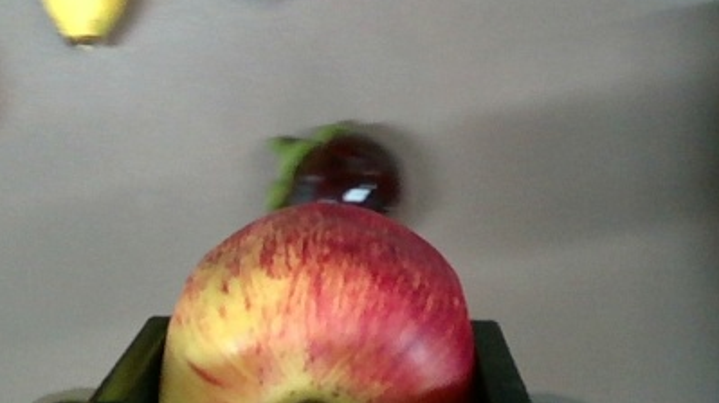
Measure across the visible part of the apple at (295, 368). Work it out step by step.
Real size ~ 6.0 cm
Edge pixels: (163, 368), (473, 368)
Size in pixels = 473 - 163 = 310 px
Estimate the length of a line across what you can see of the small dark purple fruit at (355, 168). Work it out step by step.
Real size ~ 5.6 cm
Edge pixels: (280, 165), (398, 170)
Size in pixels = sqrt((398 - 280)**2 + (170 - 165)**2) = 118 px
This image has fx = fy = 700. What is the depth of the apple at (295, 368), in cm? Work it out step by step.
Depth = focal length * real size / size in pixels = 700 * 6.0 / 310 = 13.5 cm
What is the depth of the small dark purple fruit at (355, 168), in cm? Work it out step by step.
Depth = focal length * real size / size in pixels = 700 * 5.6 / 118 = 33.2 cm
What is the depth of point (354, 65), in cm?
35.1
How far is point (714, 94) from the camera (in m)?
0.345
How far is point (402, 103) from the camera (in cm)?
35.3
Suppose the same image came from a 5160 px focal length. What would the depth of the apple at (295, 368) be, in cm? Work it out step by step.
Depth = focal length * real size / size in pixels = 5160 * 6.0 / 310 = 99.9 cm
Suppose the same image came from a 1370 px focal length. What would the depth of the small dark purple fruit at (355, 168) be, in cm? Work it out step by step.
Depth = focal length * real size / size in pixels = 1370 * 5.6 / 118 = 65.0 cm
